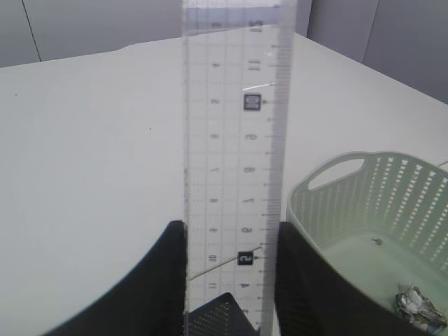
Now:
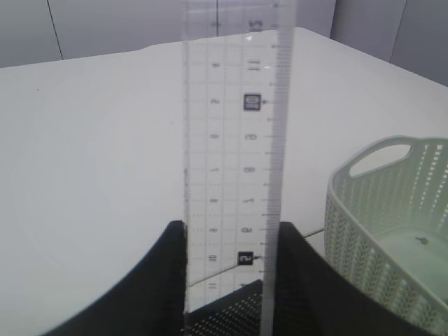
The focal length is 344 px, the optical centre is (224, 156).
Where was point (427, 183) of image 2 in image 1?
[381, 191]
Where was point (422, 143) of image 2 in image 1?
[375, 156]
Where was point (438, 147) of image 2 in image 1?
[389, 159]
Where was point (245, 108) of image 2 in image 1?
moved
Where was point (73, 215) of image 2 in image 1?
[56, 224]
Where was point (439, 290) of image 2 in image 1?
[389, 287]
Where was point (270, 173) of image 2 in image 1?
moved
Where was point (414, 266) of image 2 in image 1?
[368, 265]
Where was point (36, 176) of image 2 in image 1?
[19, 184]
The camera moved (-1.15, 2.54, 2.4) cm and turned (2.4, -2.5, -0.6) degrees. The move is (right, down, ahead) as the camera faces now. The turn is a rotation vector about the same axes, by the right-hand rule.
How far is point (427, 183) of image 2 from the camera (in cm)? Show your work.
In image 1: (381, 191)
Lens distortion: small
With the camera's turn undone = (381, 191) rotated by (-2.4, 2.5, 0.6) degrees = (400, 208)
Disparity in x = 400 − 427 = -27 px
Pixels from centre = 400 − 224 = 176 px
Depth = (focal length × move right − pixels from centre × move ahead) / disparity = (344 × (-1.15) − 176 × 2.4) / (-27) = (-395.6 − 422.4) / (-27) = -818 / (-27) = 30.3 cm
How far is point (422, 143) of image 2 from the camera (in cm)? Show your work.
In image 1: (375, 156)
Lens distortion: small
With the camera's turn undone = (375, 156) rotated by (-2.4, 2.5, 0.6) degrees = (393, 172)
Disparity in x = 393 − 422 = -29 px
Pixels from centre = 393 − 224 = 169 px
Depth = (focal length × move right − pixels from centre × move ahead) / disparity = (344 × (-1.15) − 169 × 2.4) / (-29) = (-395.6 − 405.6) / (-29) = -801.2 / (-29) = 27.6 cm
